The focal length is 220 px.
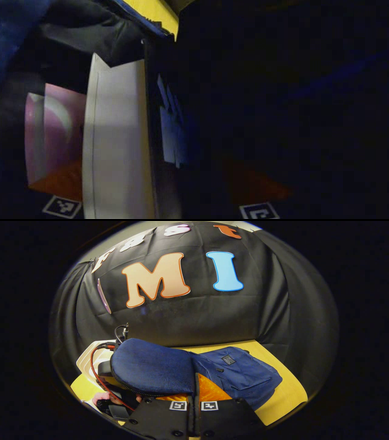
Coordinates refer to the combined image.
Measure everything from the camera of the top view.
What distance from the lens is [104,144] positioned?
79 millimetres

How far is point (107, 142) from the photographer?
80 mm

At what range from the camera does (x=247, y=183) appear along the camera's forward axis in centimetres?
9.7

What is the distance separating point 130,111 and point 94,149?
2.3 centimetres

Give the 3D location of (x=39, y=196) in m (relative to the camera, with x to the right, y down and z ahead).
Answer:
(-0.060, 0.045, 0.067)

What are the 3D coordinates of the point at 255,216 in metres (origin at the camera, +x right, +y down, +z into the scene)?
(0.023, 0.047, 0.072)

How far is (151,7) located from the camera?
36.6 centimetres

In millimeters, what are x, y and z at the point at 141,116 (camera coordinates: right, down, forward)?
(-21, 4, 85)

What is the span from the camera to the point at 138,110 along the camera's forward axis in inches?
3.40

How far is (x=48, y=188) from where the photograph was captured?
0.250ft

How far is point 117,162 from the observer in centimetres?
7.6

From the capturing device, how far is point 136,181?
7.2cm

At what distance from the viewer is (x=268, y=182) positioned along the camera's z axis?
0.316 feet

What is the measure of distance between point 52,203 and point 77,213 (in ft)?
0.04
